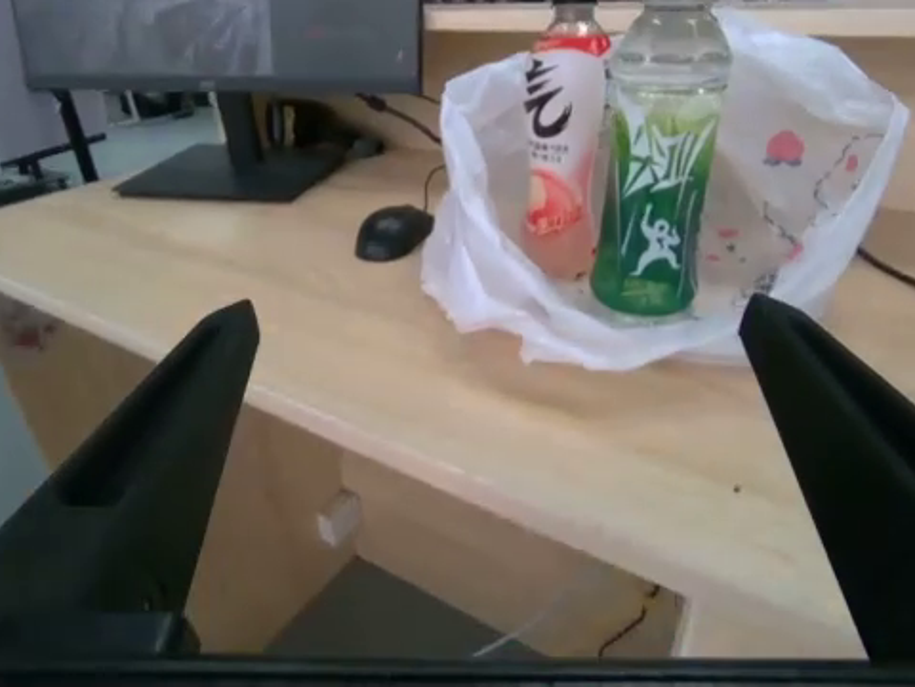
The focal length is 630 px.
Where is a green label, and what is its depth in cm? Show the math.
Location: (662, 149)
Edge pixels: (640, 314), (668, 97)
Apparent size = √((668 - 640)² + (314 - 97)²) = 219 px
True size ≈ 13.0 cm
Depth = focal length · true size / apparent size = 630 · 13.0 / 219 = 37.4 cm
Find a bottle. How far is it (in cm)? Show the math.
Location: (671, 60)
Edge pixels: (612, 152), (711, 161)
Apparent size = √((711 - 612)² + (161 - 152)²) = 99 px
True size ≈ 5.4 cm
Depth = focal length · true size / apparent size = 630 · 5.4 / 99 = 34.4 cm
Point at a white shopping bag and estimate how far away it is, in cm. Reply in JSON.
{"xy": [811, 121], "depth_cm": 44.2}
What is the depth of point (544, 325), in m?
0.380
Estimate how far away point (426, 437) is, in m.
0.354
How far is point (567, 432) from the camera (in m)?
0.354
